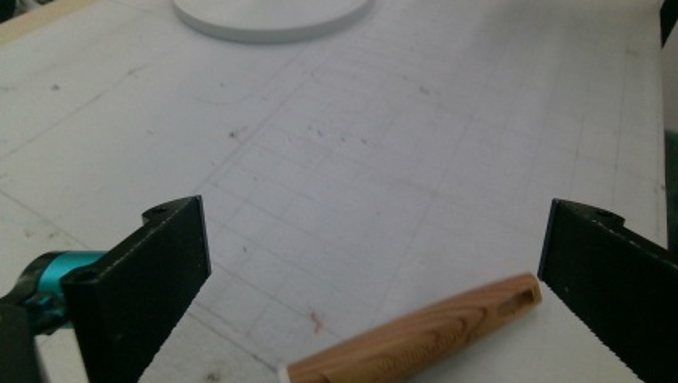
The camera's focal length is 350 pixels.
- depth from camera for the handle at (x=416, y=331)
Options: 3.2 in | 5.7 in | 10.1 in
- 5.7 in
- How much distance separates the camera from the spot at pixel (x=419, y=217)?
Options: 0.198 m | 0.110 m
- 0.198 m
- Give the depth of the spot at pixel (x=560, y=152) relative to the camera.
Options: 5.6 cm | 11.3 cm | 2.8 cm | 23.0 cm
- 23.0 cm
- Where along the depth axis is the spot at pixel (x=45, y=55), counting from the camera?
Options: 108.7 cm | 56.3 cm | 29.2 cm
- 29.2 cm
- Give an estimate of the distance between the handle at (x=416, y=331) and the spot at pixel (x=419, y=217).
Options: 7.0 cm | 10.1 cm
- 7.0 cm
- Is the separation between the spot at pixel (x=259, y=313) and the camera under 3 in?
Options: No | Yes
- No
